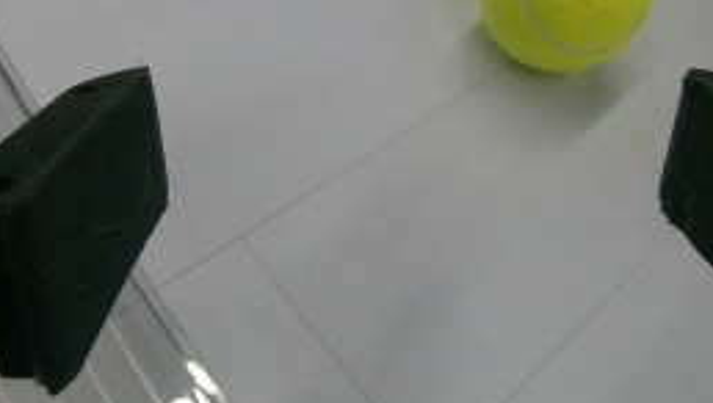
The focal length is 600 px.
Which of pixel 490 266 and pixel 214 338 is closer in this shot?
pixel 214 338

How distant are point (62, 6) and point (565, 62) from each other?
20.5cm

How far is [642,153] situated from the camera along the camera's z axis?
233 mm

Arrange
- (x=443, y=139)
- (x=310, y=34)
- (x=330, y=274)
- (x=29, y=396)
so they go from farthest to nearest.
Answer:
1. (x=310, y=34)
2. (x=443, y=139)
3. (x=330, y=274)
4. (x=29, y=396)

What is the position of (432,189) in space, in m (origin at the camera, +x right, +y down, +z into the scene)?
(0.027, -0.005, 0.214)

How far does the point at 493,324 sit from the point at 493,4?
12.0 cm

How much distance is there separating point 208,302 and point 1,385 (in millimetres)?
57

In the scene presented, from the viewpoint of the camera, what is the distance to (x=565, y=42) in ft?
0.701

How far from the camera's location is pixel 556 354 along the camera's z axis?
18.7 centimetres

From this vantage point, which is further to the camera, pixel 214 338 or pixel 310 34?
pixel 310 34

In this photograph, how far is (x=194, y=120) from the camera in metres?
0.219

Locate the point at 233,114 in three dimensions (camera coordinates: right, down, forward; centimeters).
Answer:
(-4.5, -3.3, 22.2)

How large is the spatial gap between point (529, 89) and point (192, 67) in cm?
13.6

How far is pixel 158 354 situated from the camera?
0.176 meters

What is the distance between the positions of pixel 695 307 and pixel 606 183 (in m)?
0.052

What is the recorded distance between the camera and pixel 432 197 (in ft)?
0.696

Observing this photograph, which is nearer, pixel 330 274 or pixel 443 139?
pixel 330 274

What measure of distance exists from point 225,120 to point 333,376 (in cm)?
10.0

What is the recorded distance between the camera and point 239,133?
0.218m

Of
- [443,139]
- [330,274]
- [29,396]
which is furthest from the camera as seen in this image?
[443,139]

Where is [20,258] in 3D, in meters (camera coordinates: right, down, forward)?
(-0.036, 0.006, 0.067)

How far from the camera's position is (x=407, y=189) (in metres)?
0.213

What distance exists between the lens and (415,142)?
0.735 ft
